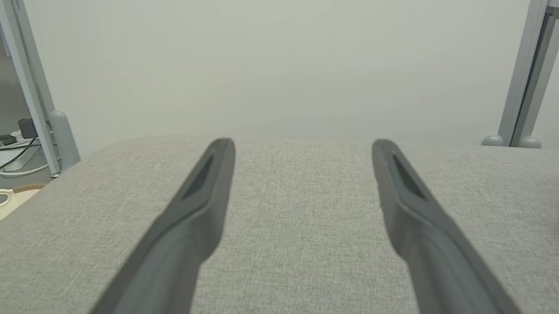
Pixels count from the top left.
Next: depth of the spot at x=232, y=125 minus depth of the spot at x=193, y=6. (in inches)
about 4.6 inches
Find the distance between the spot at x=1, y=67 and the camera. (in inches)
about 75.3 inches
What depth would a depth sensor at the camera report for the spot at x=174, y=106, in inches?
about 31.4 inches
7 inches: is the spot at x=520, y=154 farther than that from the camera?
yes
